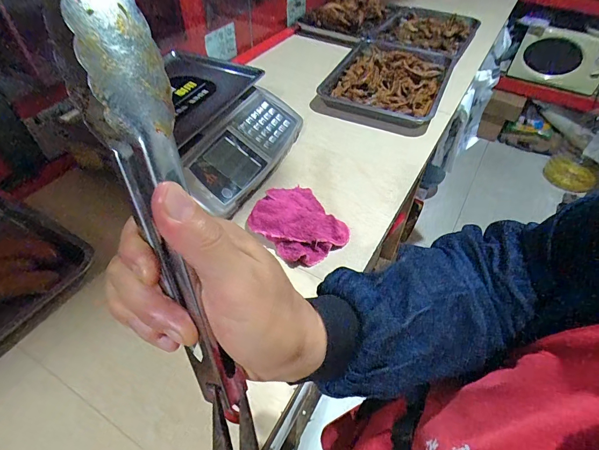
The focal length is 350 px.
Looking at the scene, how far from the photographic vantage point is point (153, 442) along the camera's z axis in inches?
15.22

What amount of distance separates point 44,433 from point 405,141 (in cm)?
79.4

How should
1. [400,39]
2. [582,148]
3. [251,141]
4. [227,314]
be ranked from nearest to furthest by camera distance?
[227,314], [251,141], [400,39], [582,148]

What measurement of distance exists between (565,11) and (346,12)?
1.581 m

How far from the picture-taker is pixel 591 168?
2275 mm

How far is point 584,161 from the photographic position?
2256mm

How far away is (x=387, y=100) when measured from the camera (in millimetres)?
849

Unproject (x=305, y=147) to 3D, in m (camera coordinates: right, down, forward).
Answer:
(0.013, -0.163, 0.745)

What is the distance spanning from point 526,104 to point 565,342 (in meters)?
2.639

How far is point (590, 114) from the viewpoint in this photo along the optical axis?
207.0cm

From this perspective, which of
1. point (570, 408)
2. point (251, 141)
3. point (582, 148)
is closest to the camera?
point (570, 408)

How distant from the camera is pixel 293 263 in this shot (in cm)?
55.4

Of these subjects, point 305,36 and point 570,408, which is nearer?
point 570,408

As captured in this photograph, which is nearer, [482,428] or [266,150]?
[482,428]

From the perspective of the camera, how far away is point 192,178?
22.66 inches

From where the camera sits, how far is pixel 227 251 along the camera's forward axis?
162mm

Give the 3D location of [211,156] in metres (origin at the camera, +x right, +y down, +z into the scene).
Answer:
(-0.154, -0.118, 0.612)

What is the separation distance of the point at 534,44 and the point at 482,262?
94.68 inches

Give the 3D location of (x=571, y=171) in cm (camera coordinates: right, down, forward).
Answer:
(176.6, -34.4, 228.8)

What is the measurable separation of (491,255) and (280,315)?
0.203 m

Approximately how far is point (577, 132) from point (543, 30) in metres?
0.642

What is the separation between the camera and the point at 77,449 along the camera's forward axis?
15.22 inches

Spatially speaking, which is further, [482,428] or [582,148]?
[582,148]
